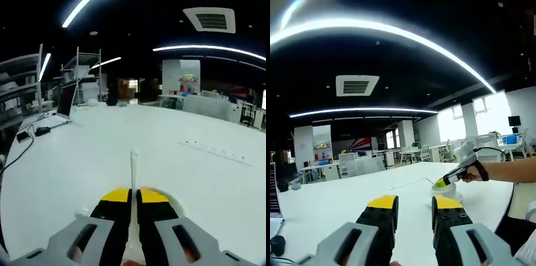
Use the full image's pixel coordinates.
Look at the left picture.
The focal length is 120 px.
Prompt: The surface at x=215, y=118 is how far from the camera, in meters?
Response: About 0.811 m.

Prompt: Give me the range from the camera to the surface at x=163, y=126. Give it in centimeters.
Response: It's 57.5 cm away.

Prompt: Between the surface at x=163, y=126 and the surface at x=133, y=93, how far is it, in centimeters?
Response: I'd say 520.0 cm.

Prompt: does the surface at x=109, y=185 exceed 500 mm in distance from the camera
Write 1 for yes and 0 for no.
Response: 0

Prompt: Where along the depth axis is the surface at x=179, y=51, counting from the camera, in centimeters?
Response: Looks like 366.5 cm.

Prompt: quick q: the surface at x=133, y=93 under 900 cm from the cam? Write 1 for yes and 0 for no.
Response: 1

